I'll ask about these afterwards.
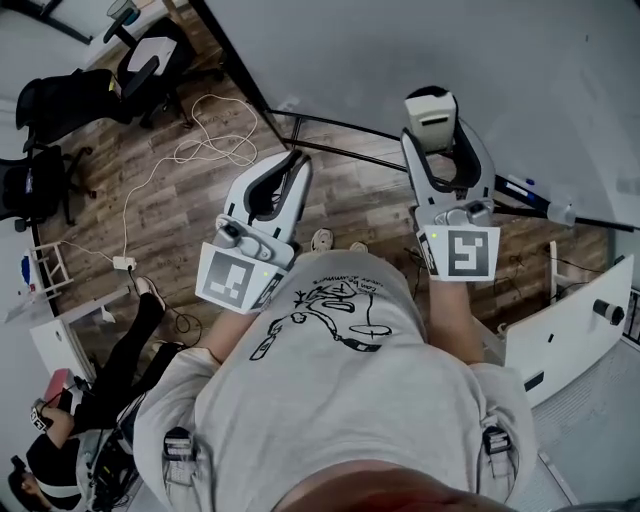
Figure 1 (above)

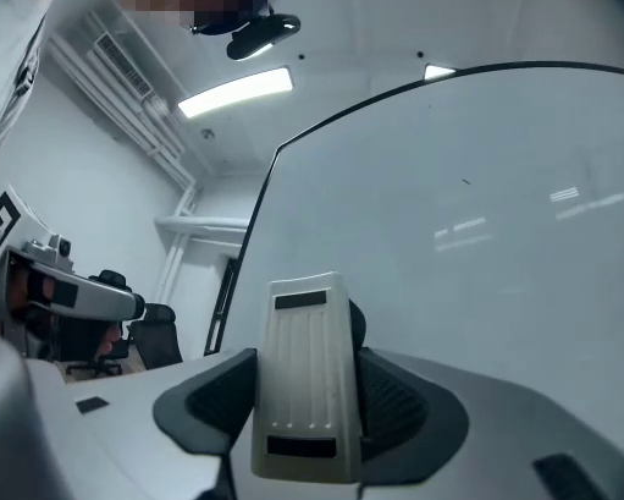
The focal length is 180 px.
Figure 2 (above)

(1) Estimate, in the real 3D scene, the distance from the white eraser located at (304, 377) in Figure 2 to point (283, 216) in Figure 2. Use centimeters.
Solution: 31.7 cm
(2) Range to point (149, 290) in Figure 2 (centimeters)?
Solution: 210.8 cm
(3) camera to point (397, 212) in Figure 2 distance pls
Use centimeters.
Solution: 21.5 cm
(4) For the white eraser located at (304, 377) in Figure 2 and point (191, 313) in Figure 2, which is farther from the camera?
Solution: point (191, 313) in Figure 2
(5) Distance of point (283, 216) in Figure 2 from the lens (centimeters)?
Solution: 36.2 cm
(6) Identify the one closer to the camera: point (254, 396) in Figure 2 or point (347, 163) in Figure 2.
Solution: point (254, 396) in Figure 2
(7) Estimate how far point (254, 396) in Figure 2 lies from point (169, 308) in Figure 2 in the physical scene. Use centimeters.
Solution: 164.5 cm
